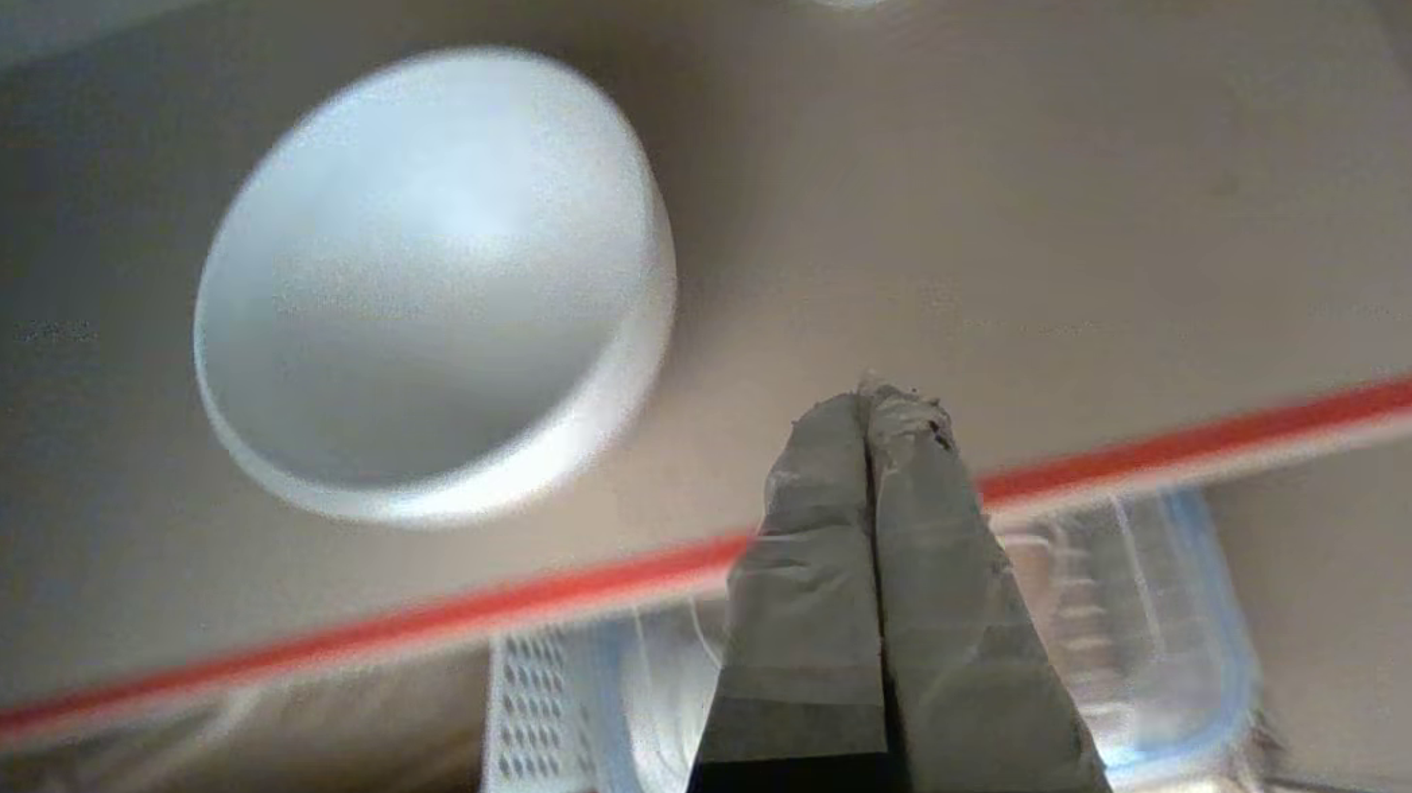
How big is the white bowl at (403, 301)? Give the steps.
Real size ≈ 12.4 cm
Opposite edges: (197, 371), (664, 215)
Size in the image = √((664 − 197)² + (371 − 215)²) = 492 px
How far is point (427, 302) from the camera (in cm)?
26.2
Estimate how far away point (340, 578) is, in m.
0.267
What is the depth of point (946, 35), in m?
0.277
